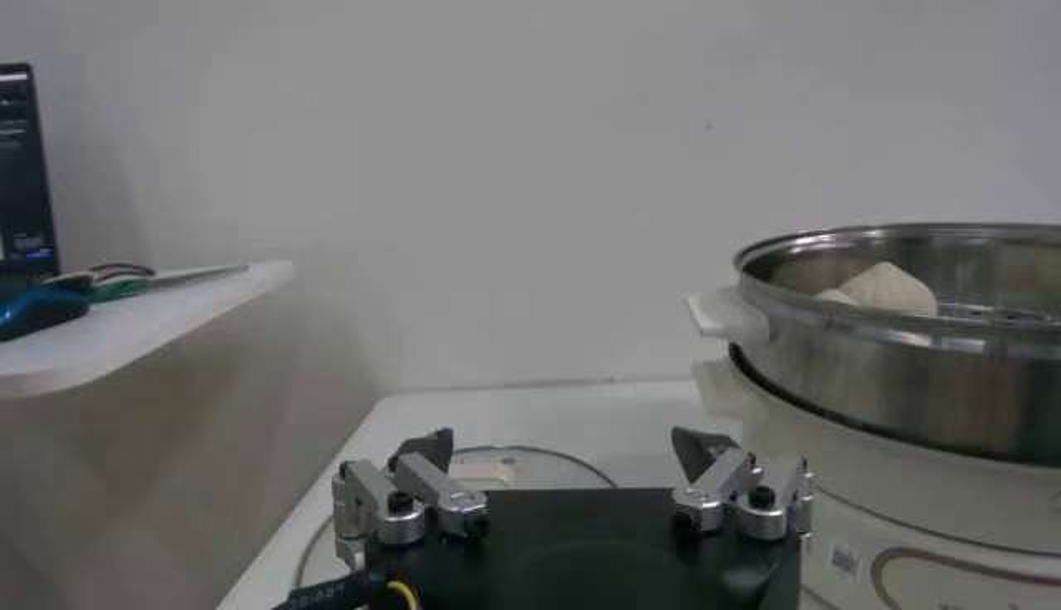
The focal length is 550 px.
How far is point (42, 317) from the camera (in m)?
0.432
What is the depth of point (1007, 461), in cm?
26.5
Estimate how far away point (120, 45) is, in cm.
66.7
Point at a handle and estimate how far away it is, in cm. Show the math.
Pixel: (726, 319)
Edges: (698, 326), (759, 311)
Span in pixels = sqrt((759 - 698)**2 + (326 - 311)**2) = 63 px
True span ~ 4.1 cm
Depth = focal length * true span / span in pixels = 550 * 4.1 / 63 = 35.8 cm
